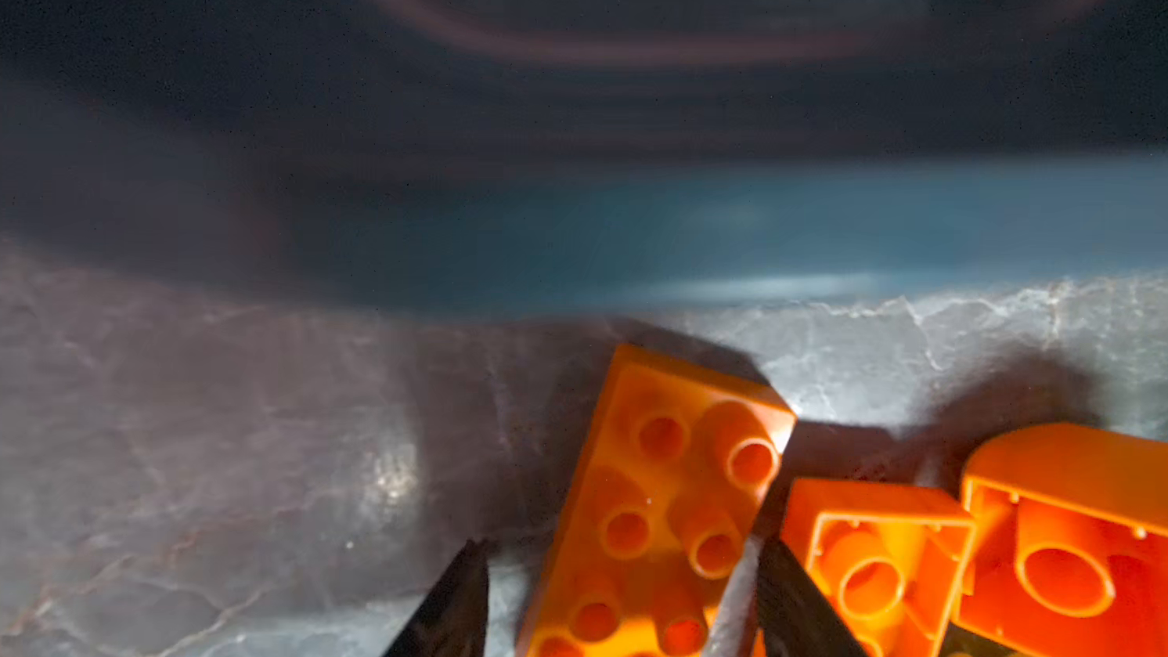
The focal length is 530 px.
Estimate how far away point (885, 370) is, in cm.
10.1
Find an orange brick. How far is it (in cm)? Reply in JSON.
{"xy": [688, 435], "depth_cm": 8.5}
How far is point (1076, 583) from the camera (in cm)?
9.5
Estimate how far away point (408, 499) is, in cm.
9.3
